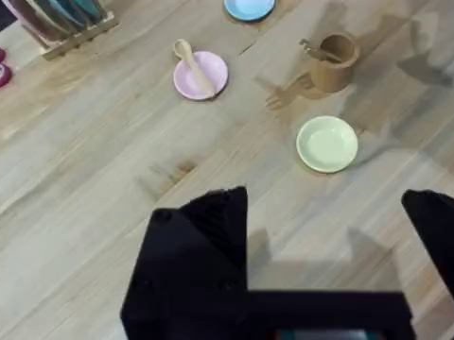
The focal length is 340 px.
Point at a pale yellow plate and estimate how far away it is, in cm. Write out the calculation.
Pixel: (327, 140)
Edge pixels: (305, 123), (347, 164)
Size in pixels = √((347 − 305)² + (164 − 123)²) = 59 px
True size ≈ 7.7 cm
Depth = focal length × true size / size in pixels = 340 × 7.7 / 59 = 44.4 cm
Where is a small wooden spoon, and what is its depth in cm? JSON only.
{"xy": [182, 48], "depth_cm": 51.4}
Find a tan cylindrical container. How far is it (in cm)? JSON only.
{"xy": [329, 74], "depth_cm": 43.9}
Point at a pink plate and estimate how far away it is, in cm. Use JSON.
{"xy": [211, 64], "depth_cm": 50.5}
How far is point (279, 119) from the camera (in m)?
0.479
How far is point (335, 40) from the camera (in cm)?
44.9
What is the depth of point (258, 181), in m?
0.455
